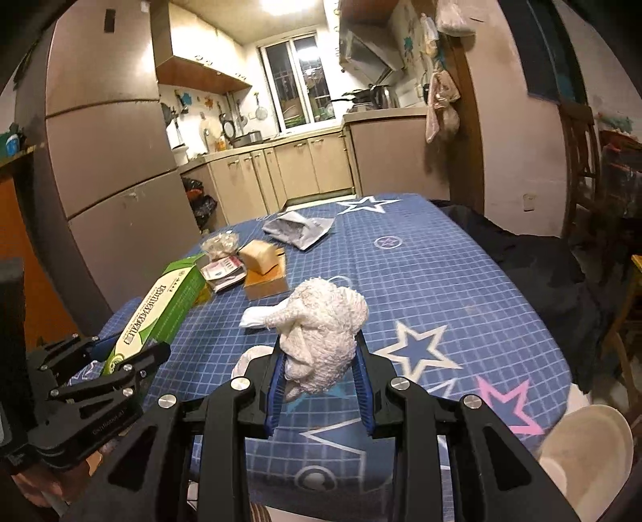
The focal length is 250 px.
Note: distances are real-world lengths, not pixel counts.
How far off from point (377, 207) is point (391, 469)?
493mm

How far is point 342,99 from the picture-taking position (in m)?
1.809

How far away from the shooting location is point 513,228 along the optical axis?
3.216 feet

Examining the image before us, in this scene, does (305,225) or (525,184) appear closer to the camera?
(305,225)

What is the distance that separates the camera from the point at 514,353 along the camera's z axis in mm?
154

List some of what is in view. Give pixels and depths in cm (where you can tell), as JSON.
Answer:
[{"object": "tall fridge", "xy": [108, 161]}, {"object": "crumpled white cloth wad", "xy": [321, 337], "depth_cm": 10.1}, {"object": "pale bin", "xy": [586, 450]}, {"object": "window", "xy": [299, 80]}, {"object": "towel", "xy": [441, 105], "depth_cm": 79.4}]

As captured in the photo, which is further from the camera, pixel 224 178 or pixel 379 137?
pixel 224 178

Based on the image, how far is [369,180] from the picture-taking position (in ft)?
4.020

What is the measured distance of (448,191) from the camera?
3.954ft

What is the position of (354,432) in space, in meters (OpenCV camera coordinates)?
(0.023, 0.107, 0.144)

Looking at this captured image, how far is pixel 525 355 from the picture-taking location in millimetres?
147

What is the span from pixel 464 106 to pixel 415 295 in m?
1.031

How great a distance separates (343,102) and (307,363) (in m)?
3.356

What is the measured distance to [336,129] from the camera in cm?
237.9

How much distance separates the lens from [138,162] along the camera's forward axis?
63.9 cm

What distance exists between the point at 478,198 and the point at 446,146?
33.9 centimetres

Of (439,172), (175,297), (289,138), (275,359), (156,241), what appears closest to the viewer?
(275,359)

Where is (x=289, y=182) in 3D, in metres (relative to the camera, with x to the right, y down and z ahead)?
(-0.365, -1.082, 2.759)
